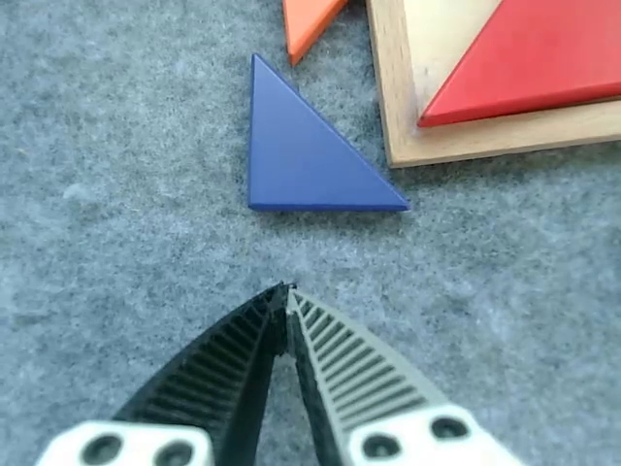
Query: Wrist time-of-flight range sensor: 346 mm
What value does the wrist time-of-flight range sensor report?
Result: The wrist time-of-flight range sensor reports 346 mm.
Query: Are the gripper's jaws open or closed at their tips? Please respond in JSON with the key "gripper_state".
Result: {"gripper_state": "closed"}
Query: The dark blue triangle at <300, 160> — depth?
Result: 0.128 m.
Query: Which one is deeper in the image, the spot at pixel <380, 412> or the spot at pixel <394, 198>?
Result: The spot at pixel <394, 198>.
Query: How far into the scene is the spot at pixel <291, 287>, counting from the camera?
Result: 0.130 m.
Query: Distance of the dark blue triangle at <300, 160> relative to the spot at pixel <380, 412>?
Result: 0.074 m.
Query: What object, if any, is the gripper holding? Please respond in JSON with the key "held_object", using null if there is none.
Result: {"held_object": null}
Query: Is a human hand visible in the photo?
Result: No, none is visible.
